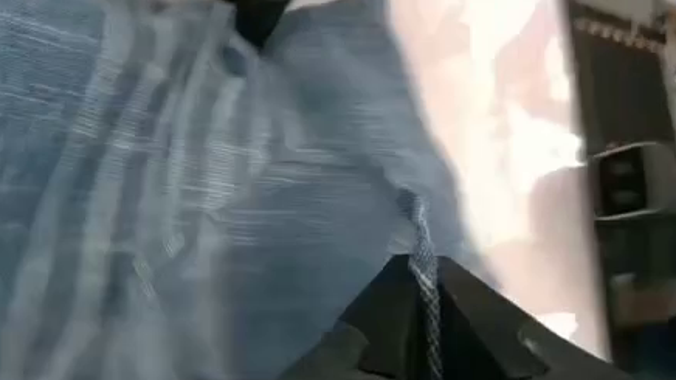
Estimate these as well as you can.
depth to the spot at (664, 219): 0.28 m
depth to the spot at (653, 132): 1.72 m
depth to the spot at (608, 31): 1.76 m
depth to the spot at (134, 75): 0.22 m
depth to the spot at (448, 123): 0.29 m
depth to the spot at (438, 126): 0.29 m
